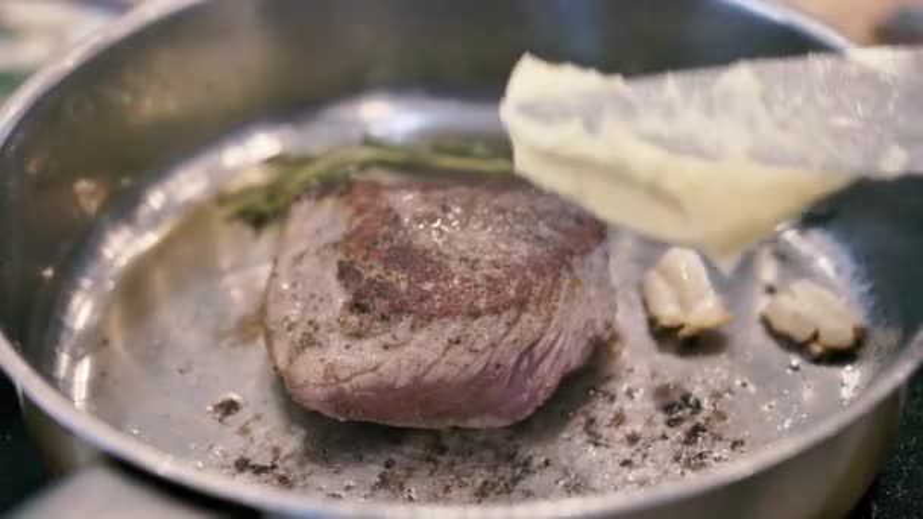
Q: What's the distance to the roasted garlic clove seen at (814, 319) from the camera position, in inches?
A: The roasted garlic clove seen at (814, 319) lies at roughly 19.1 inches from the camera.
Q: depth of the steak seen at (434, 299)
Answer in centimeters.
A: The steak seen at (434, 299) appears at a camera distance of 45.5 centimeters.
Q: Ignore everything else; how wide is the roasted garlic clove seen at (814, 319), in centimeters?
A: Width-wise, the roasted garlic clove seen at (814, 319) comes in at 1.8 centimeters.
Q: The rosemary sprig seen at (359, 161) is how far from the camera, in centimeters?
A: The rosemary sprig seen at (359, 161) sits 55.1 centimeters from the camera.
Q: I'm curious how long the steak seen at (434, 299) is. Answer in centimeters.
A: The true length of the steak seen at (434, 299), not its pixel size, is 9.7 centimeters.
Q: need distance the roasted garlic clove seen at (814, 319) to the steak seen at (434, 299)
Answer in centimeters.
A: The segment joining the roasted garlic clove seen at (814, 319) and the steak seen at (434, 299) has a length of 11.5 centimeters.
